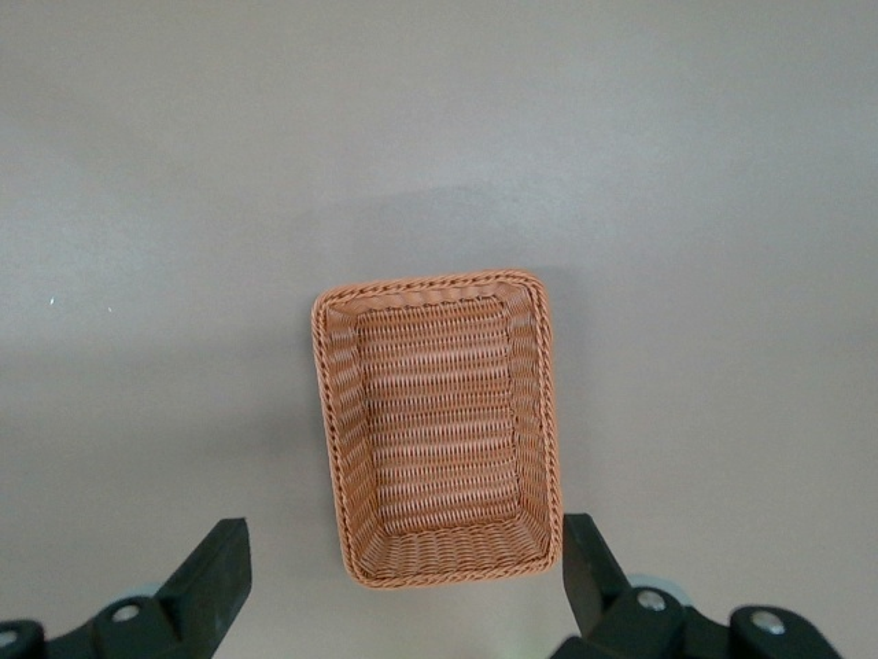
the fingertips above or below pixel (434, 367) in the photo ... below
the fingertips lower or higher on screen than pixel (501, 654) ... higher
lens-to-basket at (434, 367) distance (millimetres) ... 600
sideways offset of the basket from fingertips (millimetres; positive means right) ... 6
